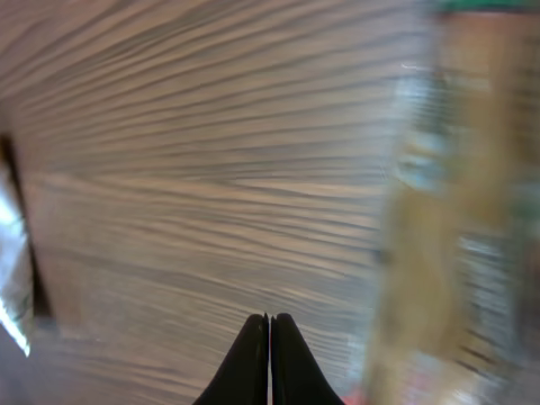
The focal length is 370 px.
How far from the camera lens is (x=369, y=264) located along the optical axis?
0.198 meters

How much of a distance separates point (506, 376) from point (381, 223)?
0.096 m

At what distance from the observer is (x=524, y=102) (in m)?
0.149

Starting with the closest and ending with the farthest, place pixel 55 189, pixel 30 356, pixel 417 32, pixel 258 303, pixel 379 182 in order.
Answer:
pixel 417 32, pixel 379 182, pixel 258 303, pixel 55 189, pixel 30 356

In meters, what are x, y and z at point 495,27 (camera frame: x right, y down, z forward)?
(0.092, -0.071, 0.147)

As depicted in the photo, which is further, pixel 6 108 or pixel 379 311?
pixel 6 108

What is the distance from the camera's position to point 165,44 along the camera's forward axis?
0.225 metres

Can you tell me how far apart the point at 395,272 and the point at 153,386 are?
0.248m

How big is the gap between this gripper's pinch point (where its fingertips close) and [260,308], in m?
0.152

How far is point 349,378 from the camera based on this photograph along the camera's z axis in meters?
0.223

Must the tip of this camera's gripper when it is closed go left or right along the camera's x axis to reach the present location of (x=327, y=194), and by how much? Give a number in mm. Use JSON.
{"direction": "right", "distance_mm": 32}

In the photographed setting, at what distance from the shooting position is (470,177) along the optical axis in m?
0.165

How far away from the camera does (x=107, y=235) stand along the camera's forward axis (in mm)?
299

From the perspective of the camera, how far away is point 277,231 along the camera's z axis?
221 mm

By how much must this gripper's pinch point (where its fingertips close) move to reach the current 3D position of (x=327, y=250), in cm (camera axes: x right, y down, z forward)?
(3.3, -0.7, 11.3)

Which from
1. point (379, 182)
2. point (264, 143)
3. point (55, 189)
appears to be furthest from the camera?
point (55, 189)

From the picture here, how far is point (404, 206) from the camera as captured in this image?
0.598ft

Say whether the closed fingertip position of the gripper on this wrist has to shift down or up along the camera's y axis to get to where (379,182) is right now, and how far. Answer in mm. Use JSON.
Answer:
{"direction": "up", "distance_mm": 44}

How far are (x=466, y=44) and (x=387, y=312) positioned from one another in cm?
13.7

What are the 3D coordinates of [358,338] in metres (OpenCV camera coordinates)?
(0.052, 0.079, 0.213)

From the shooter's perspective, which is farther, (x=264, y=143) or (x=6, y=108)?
(x=6, y=108)

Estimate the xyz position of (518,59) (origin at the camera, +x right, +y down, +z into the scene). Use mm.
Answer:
(101, -58, 147)

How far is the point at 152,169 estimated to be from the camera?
0.842 feet

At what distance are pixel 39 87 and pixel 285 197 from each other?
0.759 feet

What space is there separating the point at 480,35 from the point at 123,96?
21.6cm

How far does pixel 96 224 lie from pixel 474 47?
287 mm
